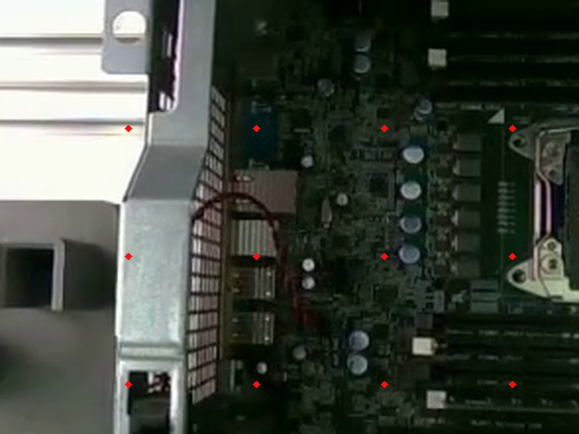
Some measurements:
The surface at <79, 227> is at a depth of 0.35 metres.
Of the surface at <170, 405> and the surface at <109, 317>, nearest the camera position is the surface at <170, 405>.
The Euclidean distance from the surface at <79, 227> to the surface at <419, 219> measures 0.15 metres.
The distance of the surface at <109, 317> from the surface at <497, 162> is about 0.18 metres.
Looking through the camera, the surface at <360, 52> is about 0.33 metres away.
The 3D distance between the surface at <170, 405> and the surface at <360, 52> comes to 0.20 metres.
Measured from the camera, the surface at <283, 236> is 0.31 metres away.
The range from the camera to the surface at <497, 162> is 0.32 metres.
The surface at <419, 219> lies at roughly 0.31 metres from the camera.
